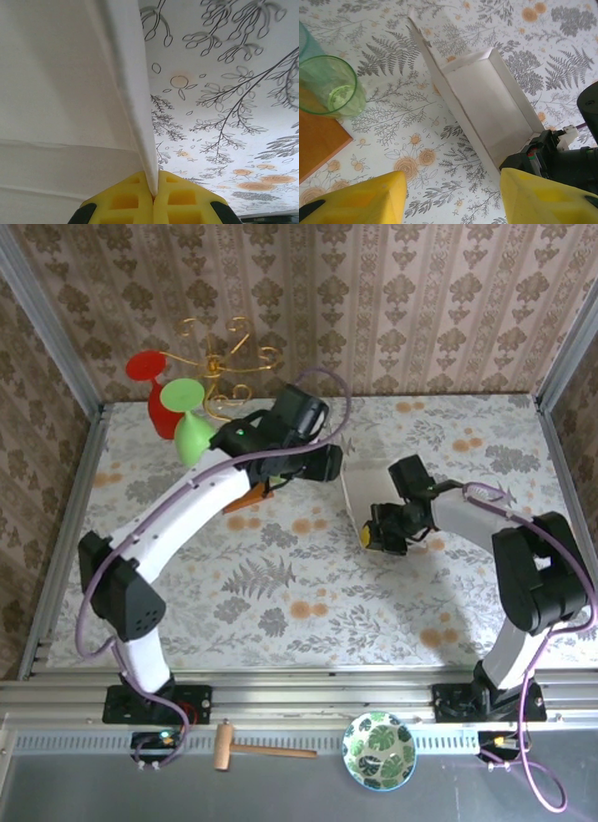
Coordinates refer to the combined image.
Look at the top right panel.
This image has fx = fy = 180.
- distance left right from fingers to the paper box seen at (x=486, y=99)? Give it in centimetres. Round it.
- 6 cm to the right
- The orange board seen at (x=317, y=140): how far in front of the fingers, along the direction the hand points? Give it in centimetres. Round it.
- 17 cm
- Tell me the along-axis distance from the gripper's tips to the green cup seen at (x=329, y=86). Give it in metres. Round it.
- 0.23 m
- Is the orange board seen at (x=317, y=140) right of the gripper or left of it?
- left
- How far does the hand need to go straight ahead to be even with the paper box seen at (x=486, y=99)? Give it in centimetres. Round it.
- 25 cm
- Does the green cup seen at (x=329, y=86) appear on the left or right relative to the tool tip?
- left
